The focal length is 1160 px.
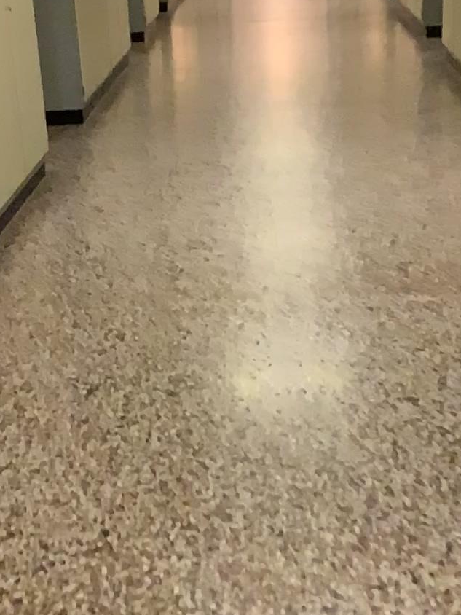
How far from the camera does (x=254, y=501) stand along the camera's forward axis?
116 inches

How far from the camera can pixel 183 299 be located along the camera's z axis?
4.31 metres

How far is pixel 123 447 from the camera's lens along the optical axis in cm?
325

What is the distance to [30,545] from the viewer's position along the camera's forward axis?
110 inches

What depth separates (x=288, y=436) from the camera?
129 inches
